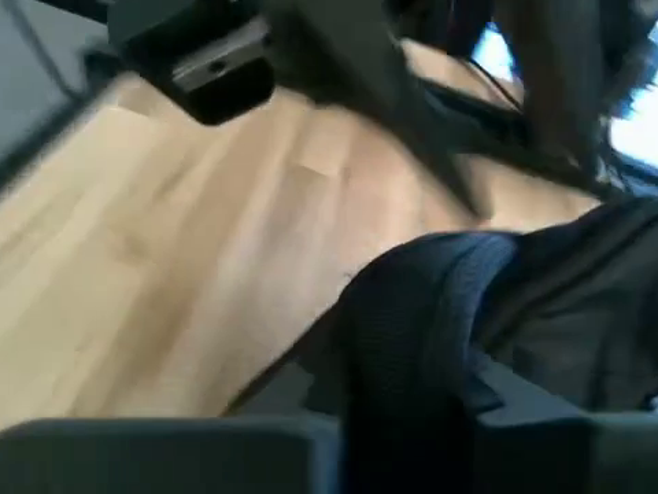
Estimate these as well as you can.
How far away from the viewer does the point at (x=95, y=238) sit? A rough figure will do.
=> Roughly 26 centimeters.
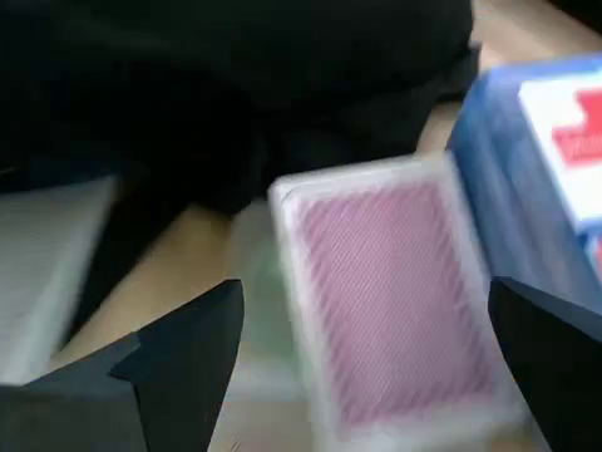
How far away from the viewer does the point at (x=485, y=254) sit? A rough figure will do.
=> Roughly 13 centimeters.
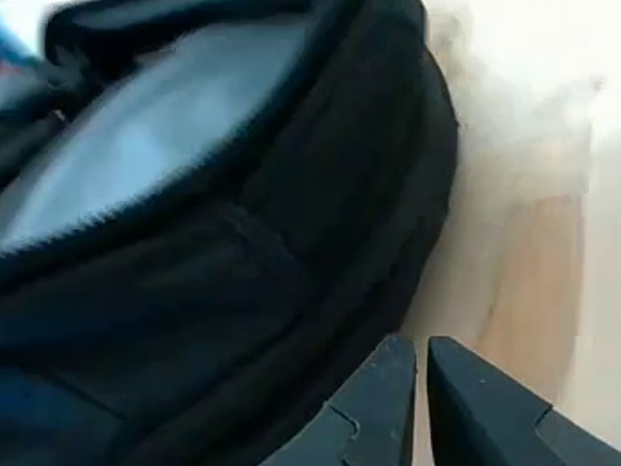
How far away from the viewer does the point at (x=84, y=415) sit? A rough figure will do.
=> Roughly 15 centimeters.
